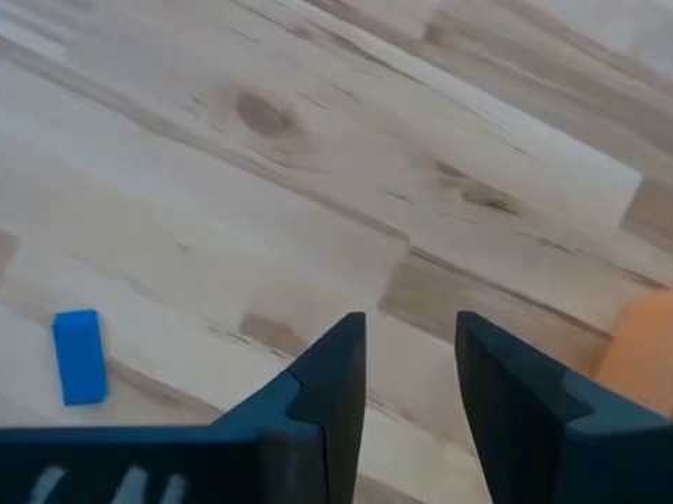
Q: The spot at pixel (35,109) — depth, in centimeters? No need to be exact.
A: roughly 25 centimeters
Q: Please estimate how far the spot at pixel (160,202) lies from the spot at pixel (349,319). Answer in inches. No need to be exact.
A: roughly 7 inches
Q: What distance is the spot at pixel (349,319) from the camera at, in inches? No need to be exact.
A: roughly 4 inches
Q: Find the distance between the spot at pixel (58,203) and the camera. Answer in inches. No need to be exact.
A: roughly 10 inches
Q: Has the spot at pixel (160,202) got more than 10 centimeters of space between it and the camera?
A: yes
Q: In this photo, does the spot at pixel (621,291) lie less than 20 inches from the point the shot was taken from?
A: yes
